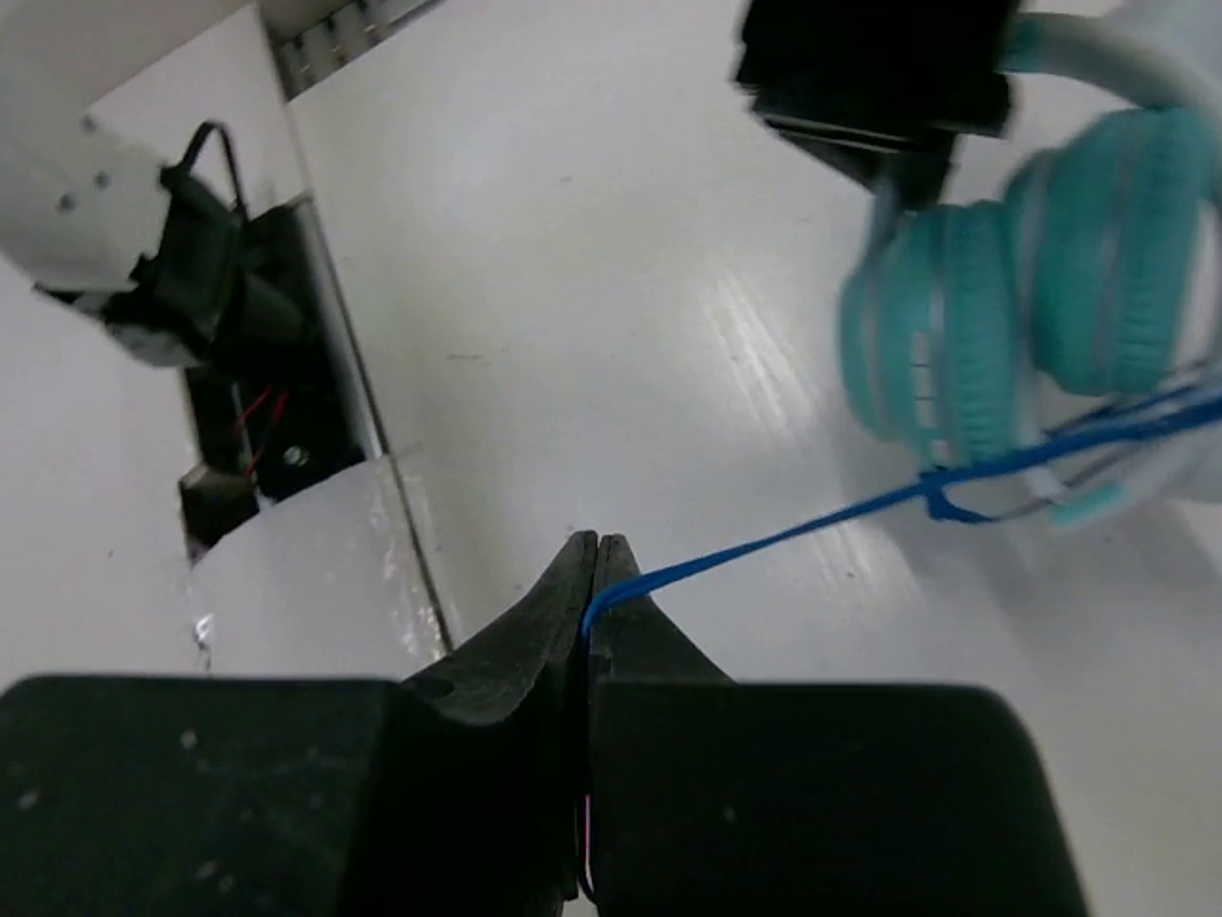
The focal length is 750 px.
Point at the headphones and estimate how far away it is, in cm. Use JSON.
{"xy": [1062, 277], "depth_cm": 21.7}
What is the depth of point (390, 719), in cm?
3.3
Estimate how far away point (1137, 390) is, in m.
0.224
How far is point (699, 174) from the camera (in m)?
0.432
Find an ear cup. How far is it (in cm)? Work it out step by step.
Location: (1131, 182)
Endpoints: (1111, 115), (1111, 392)
Size in the image = 392 - 115 = 277 px
Actual size ≈ 8.1 cm
Distance from the camera = focal length × actual size / size in the image = 750 × 8.1 / 277 = 21.9 cm
